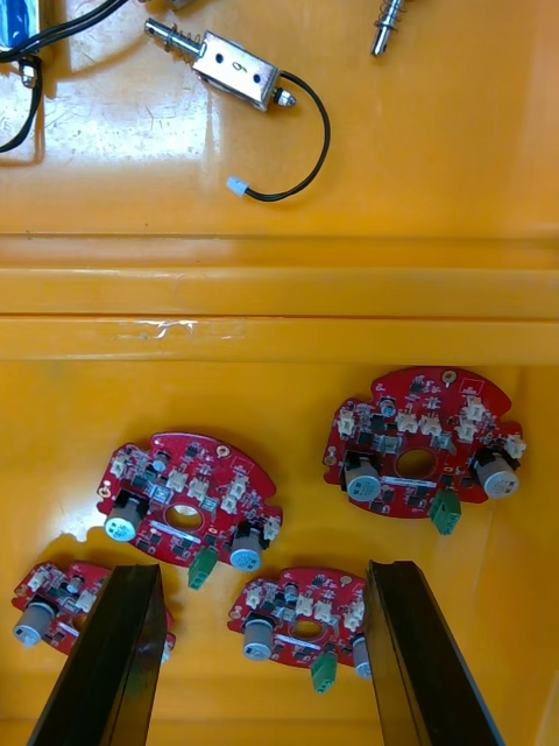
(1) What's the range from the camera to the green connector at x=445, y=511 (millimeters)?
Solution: About 224 millimeters.
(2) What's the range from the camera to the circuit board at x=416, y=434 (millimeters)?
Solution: About 216 millimeters.
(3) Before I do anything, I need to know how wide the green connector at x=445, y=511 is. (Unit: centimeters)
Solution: About 1.5 centimeters across.
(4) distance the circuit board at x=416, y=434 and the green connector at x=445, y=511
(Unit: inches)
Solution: My estimate is 1.7 inches.
